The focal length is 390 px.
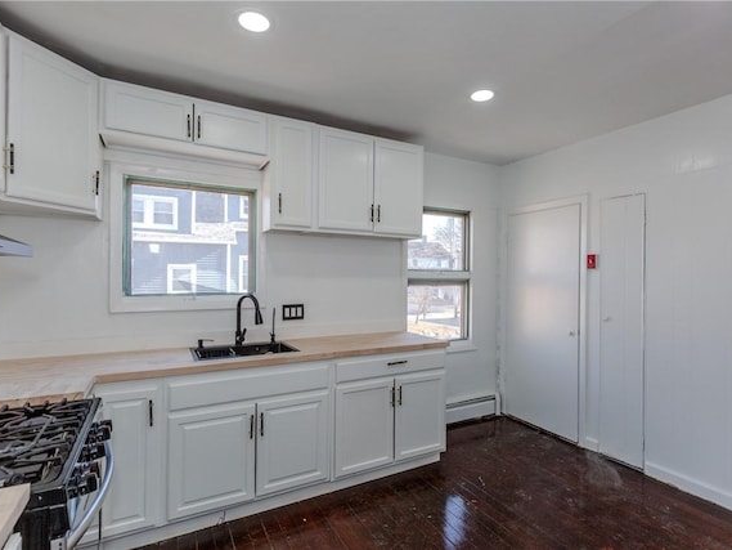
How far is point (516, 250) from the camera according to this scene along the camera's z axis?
3.83 m

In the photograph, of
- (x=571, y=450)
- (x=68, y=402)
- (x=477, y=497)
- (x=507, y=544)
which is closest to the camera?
(x=68, y=402)

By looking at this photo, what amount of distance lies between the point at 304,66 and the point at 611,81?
179 cm

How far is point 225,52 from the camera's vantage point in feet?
6.61

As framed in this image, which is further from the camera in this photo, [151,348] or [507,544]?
[151,348]

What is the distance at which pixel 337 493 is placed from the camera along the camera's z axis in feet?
8.26

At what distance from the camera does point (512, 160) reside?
3829mm

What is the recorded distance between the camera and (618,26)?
175 centimetres

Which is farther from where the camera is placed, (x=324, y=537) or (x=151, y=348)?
(x=151, y=348)

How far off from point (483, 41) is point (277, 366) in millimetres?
2048

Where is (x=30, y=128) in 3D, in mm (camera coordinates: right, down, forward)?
(-1570, -687, 1843)

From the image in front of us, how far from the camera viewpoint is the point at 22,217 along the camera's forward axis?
7.14 feet

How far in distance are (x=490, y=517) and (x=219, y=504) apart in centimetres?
155

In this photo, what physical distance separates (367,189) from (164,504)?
7.52 ft

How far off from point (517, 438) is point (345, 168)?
270 cm

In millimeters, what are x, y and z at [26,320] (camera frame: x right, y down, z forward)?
(-1883, 250, 2186)

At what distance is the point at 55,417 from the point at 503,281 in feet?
11.9

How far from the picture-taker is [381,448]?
266cm

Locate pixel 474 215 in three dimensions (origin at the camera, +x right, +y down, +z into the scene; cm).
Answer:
(108, -59, 387)

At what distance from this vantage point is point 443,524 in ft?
7.22

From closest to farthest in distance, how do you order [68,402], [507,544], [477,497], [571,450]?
[68,402], [507,544], [477,497], [571,450]

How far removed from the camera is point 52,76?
191cm

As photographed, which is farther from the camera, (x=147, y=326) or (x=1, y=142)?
(x=147, y=326)
